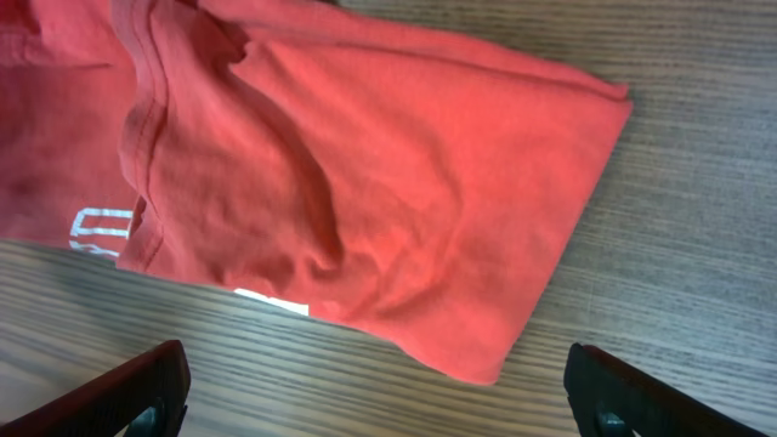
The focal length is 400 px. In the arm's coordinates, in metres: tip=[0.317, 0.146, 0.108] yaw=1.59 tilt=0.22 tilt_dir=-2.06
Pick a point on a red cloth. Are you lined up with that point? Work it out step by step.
Red cloth: at (362, 155)
Where the gripper would land: (427, 223)
Error right in the picture ≈ -0.033 m
Error up in the picture ≈ 0.032 m
Picture right, in the arm's axes = (cos(yaw), sin(yaw)) = (cos(1.59), sin(1.59)) = (-0.019, 1.000)
Picture up, in the arm's axes = (-sin(yaw), cos(yaw)) = (-1.000, -0.019)
Move = error right * picture right + error up * picture up = -0.033 * (-0.019, 1.000) + 0.032 * (-1.000, -0.019) = (-0.031, -0.034) m
Target = tip + move = (0.317, 0.146) + (-0.031, -0.034) = (0.286, 0.112) m
Length of the move = sqrt((-0.031)^2 + (-0.034)^2) = 0.046 m
Lined up (within 0.02 m)? 0.046 >= 0.02, so no
